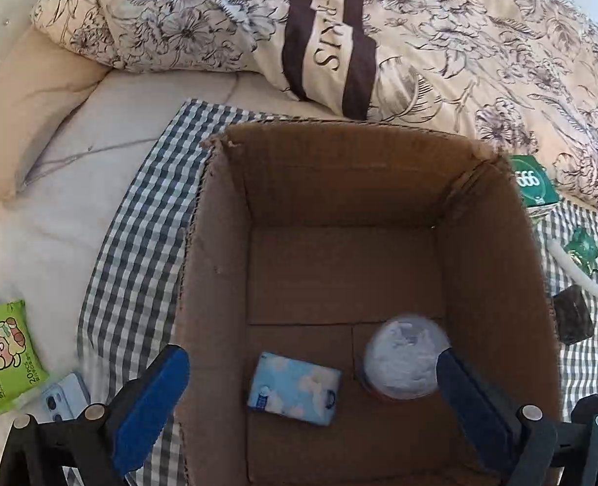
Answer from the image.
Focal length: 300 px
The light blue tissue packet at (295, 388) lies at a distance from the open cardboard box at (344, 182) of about 171 mm.
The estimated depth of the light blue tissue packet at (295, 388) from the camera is 223 mm.
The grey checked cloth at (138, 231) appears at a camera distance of 303 mm.
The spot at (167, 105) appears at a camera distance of 378 mm.
